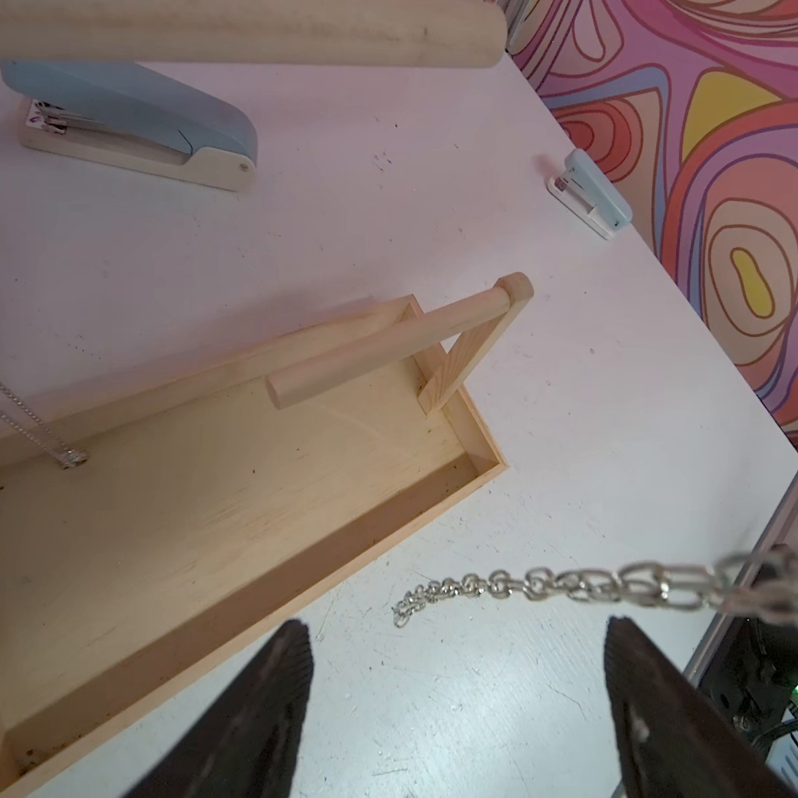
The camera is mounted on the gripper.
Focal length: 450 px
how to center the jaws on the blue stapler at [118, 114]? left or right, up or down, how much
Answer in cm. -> The offset is 23.1 cm left and 10.9 cm up.
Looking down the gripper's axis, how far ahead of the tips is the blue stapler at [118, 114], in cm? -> Looks like 29.1 cm.
